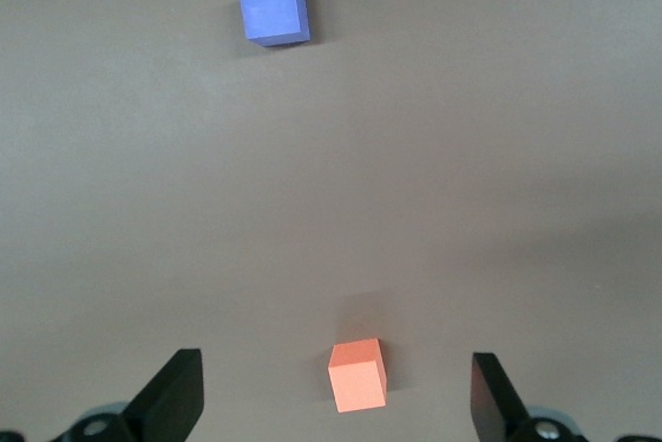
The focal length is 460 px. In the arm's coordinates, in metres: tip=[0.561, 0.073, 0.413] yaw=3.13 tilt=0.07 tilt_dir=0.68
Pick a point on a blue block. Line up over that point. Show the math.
Blue block: pixel (271, 0)
Spot straight below the gripper: (376, 189)
Error right in the image ≈ -0.106 m
Error up in the image ≈ 0.211 m
Image right, in the arm's axes = (cos(yaw), sin(yaw)) = (cos(3.13), sin(3.13)) = (-1.000, 0.012)
Image up, in the arm's axes = (-sin(yaw), cos(yaw)) = (-0.012, -1.000)
Move = error right × image right + error up × image up = -0.106 × (-1.000, 0.012) + 0.211 × (-0.012, -1.000) = (0.103, -0.212) m
Goal = tip + move = (0.561, 0.073) + (0.103, -0.212) = (0.664, -0.139) m
Distance to move = √(0.103² + (-0.212)²) = 0.236 m
Lined up before the move (within 0.02 m)? 0.236 ≥ 0.02, so no
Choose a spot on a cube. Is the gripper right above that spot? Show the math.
Cube: pixel (356, 364)
Spot straight below the gripper: (376, 189)
Error right in the image ≈ -0.025 m
Error up in the image ≈ -0.210 m
Image right, in the arm's axes = (cos(yaw), sin(yaw)) = (cos(3.13), sin(3.13)) = (-1.000, 0.012)
Image up, in the arm's axes = (-sin(yaw), cos(yaw)) = (-0.012, -1.000)
Move = error right × image right + error up × image up = -0.025 × (-1.000, 0.012) + (-0.210) × (-0.012, -1.000) = (0.028, 0.210) m
Goal = tip + move = (0.561, 0.073) + (0.028, 0.210) = (0.589, 0.283) m
Distance to move = √(0.028² + 0.210²) = 0.212 m
Lined up (within 0.02 m)? 0.212 ≥ 0.02, so no
